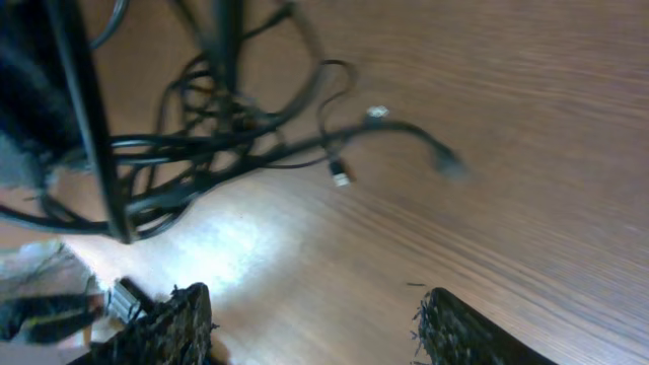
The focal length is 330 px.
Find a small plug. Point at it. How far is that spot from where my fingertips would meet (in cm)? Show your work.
Where the fingertips would meet: pixel (320, 302), depth ≈ 9.5 cm
Small plug: pixel (339, 168), depth ≈ 39.7 cm
Ahead = object depth − fingertip depth = 39.7 − 9.5 = 30.2 cm
Right of the fingertips ≈ 2.1 cm
Down from the fingertips ≈ -5.0 cm
Straight-line distance = √(ahead² + right² + down²) = √(30.2² + 2.1² + (-5.0)²) = 30.7 cm
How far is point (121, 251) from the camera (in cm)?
68.5
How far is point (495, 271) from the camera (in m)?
0.311
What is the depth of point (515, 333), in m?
0.303
